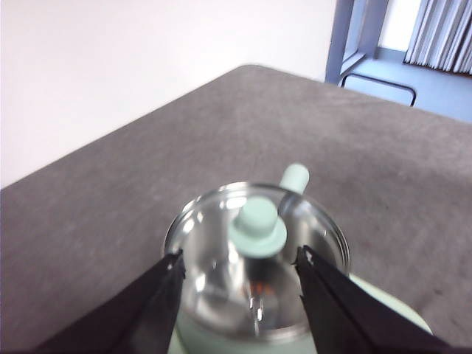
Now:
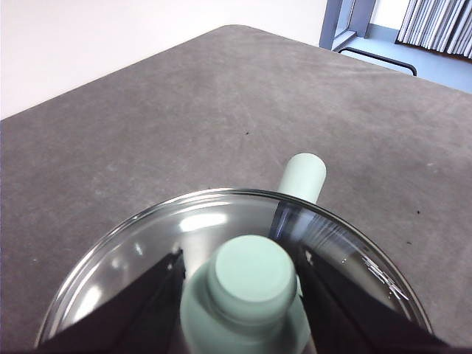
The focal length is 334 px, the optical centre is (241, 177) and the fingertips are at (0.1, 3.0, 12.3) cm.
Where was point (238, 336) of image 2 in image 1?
[252, 238]
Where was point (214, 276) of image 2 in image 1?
[242, 213]
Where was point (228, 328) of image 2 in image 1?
[248, 235]
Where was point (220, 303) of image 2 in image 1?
[245, 223]
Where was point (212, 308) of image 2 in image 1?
[241, 228]
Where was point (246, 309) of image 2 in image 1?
[256, 224]
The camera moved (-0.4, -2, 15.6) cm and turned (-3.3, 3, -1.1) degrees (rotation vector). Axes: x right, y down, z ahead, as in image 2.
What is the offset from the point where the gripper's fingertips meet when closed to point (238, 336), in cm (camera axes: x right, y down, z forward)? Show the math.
Match in image 1: (252, 238)
Lens distortion: small
Corrected for the turn = (252, 238) rotated by (3.3, -3, 1.1) degrees = (234, 218)
Shift in y = 218 − 336 = -118 px
Pixels from centre = 218 − 177 = 41 px
Depth = (focal length × move down − pixels from centre × move ahead) / shift = (334 × (-2) − 41 × 15.6) / (-118) = (-668 − 639.6) / (-118) = -1307.6 / (-118) = 11.1 cm
Right of the camera = (x − centre x) × depth / focal length = (238 − 241) × 11.1 / 334 = -0.1 cm
Down from the camera = (y − centre y) × depth / focal length = (336 − 177) × 11.1 / 334 = 5.3 cm
Offset = (right, down, depth) − fingertips = (-0.1, 5.3, 11.1) − (0.1, 3.0, 12.3) = (-0.2, 2.3, -1.2) cm
Would the fingertips close on that exact spot? maybe
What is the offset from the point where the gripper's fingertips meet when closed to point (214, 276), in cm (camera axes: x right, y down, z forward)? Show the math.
Match in image 1: (242, 213)
Lens distortion: small
Corrected for the turn = (242, 213) rotated by (3.3, -3, 1.1) degrees = (224, 194)
Shift in y = 194 − 276 = -82 px
Pixels from centre = 194 − 177 = 17 px
Depth = (focal length × move down − pixels from centre × move ahead) / shift = (334 × (-2) − 17 × 15.6) / (-82) = (-668 − 265.2) / (-82) = -933.2 / (-82) = 11.4 cm
Right of the camera = (x − centre x) × depth / focal length = (214 − 241) × 11.4 / 334 = -0.9 cm
Down from the camera = (y − centre y) × depth / focal length = (276 − 177) × 11.4 / 334 = 3.4 cm
Offset = (right, down, depth) − fingertips = (-0.9, 3.4, 11.4) − (0.1, 3.0, 12.3) = (-1.0, 0.4, -0.9) cm
Would the fingertips close on that exact spot? yes
